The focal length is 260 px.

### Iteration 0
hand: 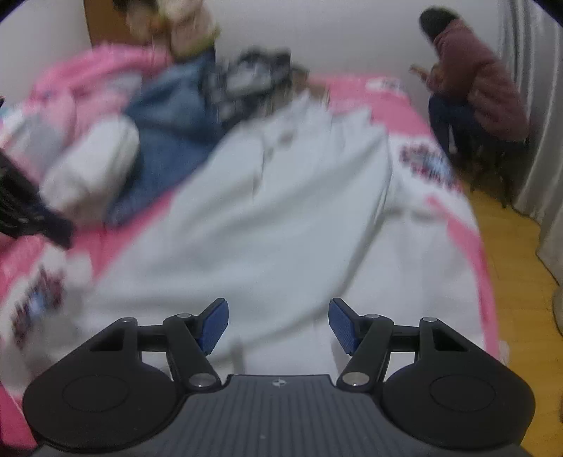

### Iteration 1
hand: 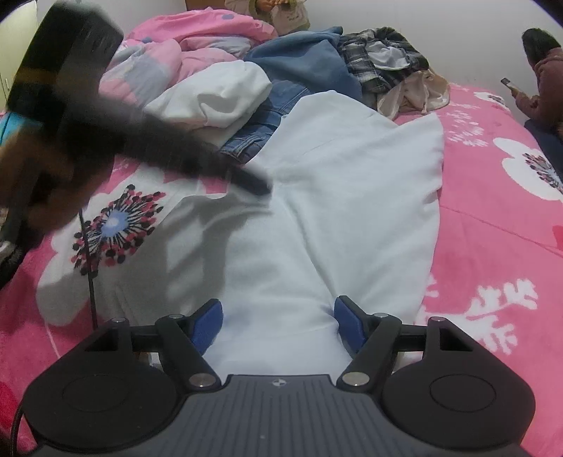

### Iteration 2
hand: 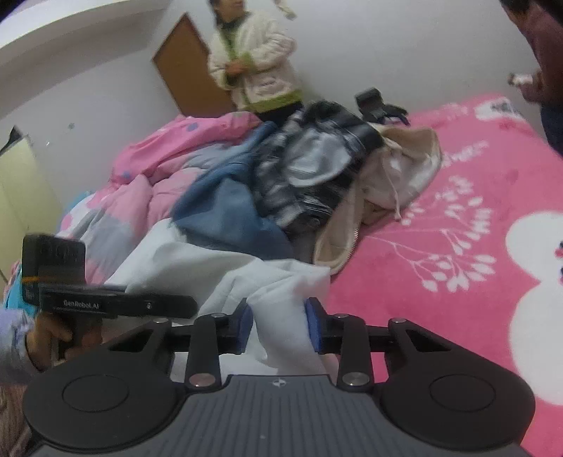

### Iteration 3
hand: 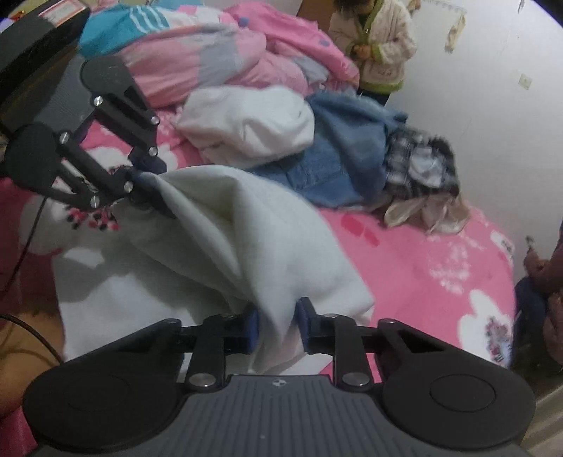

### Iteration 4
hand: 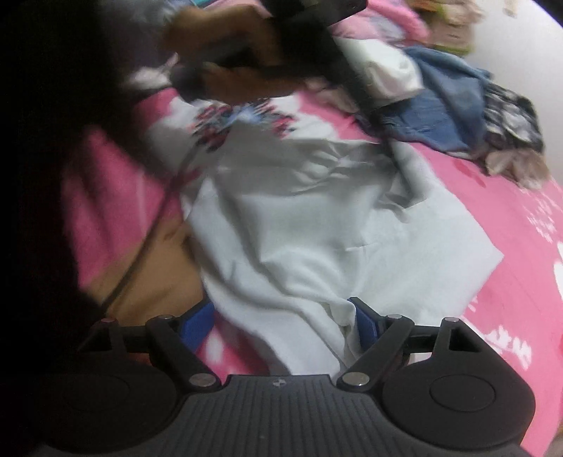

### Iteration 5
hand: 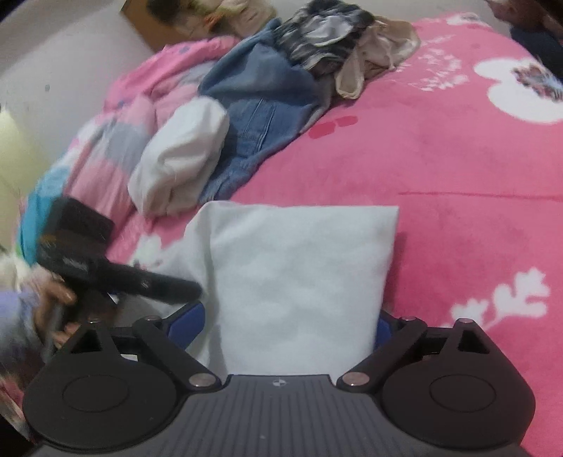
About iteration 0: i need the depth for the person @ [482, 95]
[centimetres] around 71 cm
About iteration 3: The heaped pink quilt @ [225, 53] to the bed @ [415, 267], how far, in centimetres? around 59 cm
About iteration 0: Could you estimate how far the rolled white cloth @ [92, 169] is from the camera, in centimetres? around 30 cm
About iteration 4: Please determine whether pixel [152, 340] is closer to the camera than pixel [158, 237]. yes
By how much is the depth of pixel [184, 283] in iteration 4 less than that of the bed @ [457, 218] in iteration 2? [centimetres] 9 cm
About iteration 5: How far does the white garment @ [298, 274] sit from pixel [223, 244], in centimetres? around 5 cm
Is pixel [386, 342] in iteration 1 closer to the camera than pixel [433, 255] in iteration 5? yes
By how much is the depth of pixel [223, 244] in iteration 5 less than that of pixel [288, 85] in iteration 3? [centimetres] 59 cm
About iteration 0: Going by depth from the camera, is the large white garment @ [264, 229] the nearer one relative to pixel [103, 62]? yes
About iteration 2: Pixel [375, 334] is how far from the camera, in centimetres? around 8 cm
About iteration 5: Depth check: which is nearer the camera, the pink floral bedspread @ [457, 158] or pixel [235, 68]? the pink floral bedspread @ [457, 158]
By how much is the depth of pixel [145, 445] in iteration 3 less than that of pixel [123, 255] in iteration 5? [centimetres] 37 cm
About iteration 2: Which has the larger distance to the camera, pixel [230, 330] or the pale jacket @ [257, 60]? the pale jacket @ [257, 60]
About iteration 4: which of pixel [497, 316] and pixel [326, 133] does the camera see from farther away pixel [326, 133]
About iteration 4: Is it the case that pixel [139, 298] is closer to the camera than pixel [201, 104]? yes
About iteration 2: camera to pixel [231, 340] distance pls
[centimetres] around 8 cm
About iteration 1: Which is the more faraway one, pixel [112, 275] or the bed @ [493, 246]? pixel [112, 275]
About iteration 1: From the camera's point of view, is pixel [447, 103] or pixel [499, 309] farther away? pixel [447, 103]
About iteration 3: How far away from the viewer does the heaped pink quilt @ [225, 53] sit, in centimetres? around 48 cm
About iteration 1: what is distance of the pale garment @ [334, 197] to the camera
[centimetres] around 18 cm
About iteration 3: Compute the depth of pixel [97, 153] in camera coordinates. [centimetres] around 29 cm
